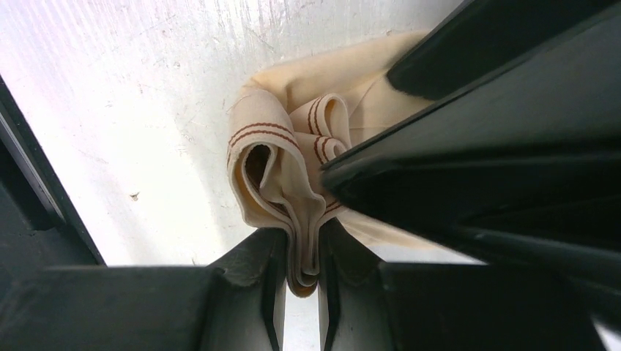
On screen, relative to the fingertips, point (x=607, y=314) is lower.
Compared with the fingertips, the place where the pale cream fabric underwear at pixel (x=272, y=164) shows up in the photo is higher.
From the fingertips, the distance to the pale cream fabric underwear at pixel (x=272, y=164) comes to 2.3 inches.
